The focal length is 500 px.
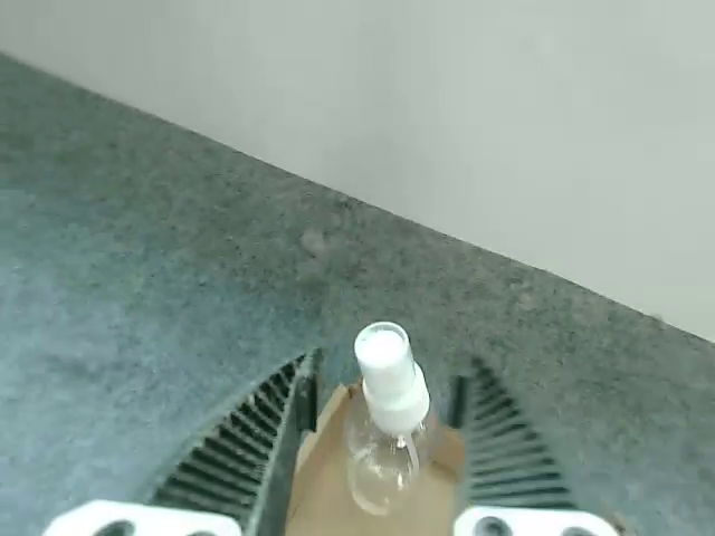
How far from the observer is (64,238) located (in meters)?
0.348

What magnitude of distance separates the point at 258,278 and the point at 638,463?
0.253 m

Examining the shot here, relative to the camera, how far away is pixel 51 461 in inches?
10.54

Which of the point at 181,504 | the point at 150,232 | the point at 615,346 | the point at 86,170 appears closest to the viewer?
the point at 181,504

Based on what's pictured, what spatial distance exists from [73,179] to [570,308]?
1.211 ft

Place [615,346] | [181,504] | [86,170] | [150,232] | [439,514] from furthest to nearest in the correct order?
[86,170] → [150,232] → [615,346] → [439,514] → [181,504]

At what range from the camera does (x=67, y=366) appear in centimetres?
29.8

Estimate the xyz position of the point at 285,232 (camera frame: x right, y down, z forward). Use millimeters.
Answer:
(-61, -26, 361)

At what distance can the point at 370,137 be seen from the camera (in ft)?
1.094

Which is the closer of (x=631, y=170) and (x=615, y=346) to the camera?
(x=631, y=170)

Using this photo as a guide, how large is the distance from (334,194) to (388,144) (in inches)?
2.75

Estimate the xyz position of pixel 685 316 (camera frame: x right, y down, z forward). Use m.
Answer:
(0.202, 0.031, 0.324)

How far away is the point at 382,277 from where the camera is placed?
0.343 m

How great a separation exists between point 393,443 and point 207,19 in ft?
0.942

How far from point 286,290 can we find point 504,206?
0.153m

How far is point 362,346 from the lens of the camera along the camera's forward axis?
6.29 inches

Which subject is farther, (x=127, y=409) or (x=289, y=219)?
(x=289, y=219)

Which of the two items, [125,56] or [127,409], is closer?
[127,409]

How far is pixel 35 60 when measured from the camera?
1.437ft

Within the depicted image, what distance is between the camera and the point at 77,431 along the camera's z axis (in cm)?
27.7

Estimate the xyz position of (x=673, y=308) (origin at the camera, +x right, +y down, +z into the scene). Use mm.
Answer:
(194, 26, 324)

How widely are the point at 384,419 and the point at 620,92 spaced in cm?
19.2

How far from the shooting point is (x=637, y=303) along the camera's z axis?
0.334 m
